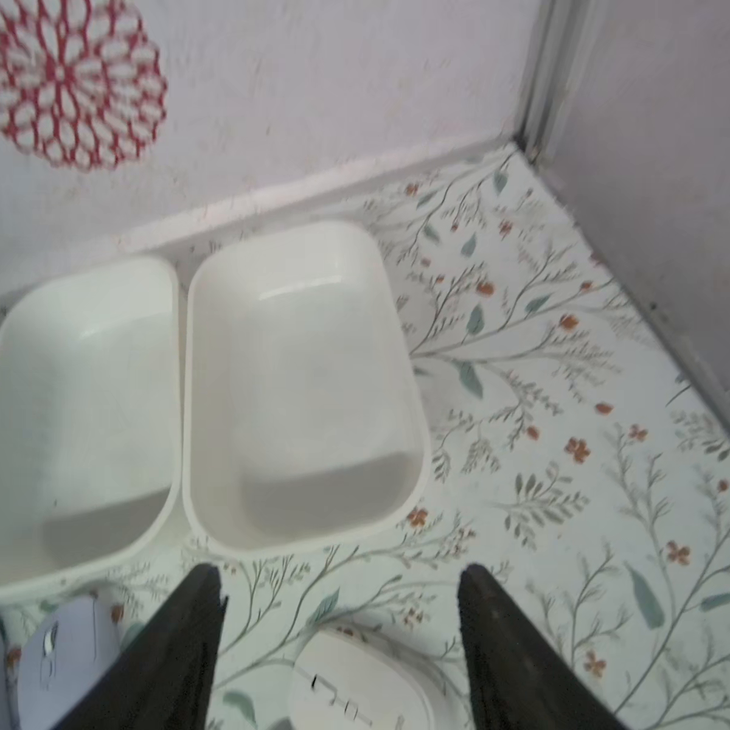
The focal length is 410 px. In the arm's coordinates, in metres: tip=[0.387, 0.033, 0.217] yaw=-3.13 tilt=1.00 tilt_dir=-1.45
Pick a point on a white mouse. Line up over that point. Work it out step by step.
White mouse: at (359, 682)
Where the gripper would land: (391, 606)
Offset right in the image ~ -0.022 m
Offset up in the image ~ -0.040 m
Image right, in the arm's axes = (cos(yaw), sin(yaw)) = (cos(-3.13), sin(-3.13)) = (-1.000, -0.012)
Image up, in the arm's axes = (-sin(yaw), cos(yaw)) = (0.012, -1.000)
Move = offset right * image right + offset up * image up = -0.022 * (-1.000, -0.012) + (-0.040) * (0.012, -1.000) = (0.022, 0.040) m
Goal = tip + move = (0.387, 0.033) + (0.022, 0.040) = (0.409, 0.073) m
Length of the move = sqrt(0.022**2 + 0.040**2) = 0.046 m
Lined up before moving (within 0.02 m)? 0.046 >= 0.02, so no
